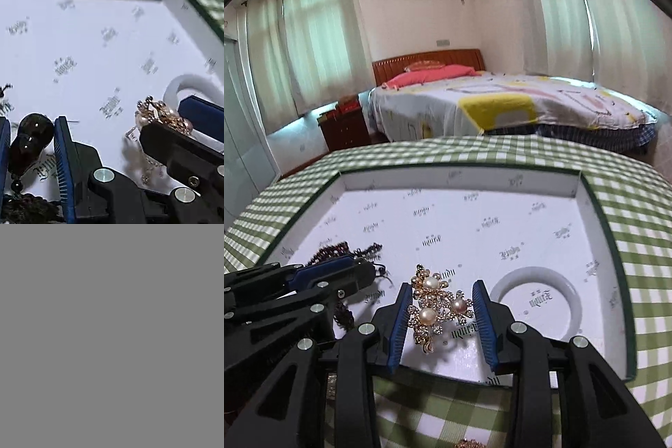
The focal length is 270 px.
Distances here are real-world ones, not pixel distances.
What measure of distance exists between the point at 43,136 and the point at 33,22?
11.2 cm

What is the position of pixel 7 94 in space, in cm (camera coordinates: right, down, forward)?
(-6.3, -1.0, 15.1)

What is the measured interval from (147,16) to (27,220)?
0.725ft

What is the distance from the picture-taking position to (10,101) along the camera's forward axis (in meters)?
0.15

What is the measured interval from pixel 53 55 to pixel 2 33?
42 millimetres

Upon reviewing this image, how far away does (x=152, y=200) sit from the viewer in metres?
0.09

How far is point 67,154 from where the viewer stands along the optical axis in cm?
9.6

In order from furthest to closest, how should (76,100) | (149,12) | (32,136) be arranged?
(149,12), (76,100), (32,136)

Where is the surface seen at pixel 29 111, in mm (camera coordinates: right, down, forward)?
(-49, 0, 151)

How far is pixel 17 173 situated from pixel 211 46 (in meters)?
0.22

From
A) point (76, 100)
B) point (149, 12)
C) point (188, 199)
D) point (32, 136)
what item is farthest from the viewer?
point (149, 12)

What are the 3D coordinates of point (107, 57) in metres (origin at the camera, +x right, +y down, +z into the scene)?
(-0.003, -0.042, 0.203)

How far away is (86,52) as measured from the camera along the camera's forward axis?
0.20 meters

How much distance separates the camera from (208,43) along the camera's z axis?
0.825ft

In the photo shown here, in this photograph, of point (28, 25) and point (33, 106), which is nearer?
point (33, 106)

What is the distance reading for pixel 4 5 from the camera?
0.627 ft

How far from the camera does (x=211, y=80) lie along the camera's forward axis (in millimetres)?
243

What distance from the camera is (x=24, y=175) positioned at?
130 mm

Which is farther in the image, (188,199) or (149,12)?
(149,12)

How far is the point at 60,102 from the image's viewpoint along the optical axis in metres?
0.16

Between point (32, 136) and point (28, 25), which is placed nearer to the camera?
point (32, 136)

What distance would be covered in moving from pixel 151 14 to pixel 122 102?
0.425 feet

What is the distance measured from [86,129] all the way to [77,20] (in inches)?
4.03
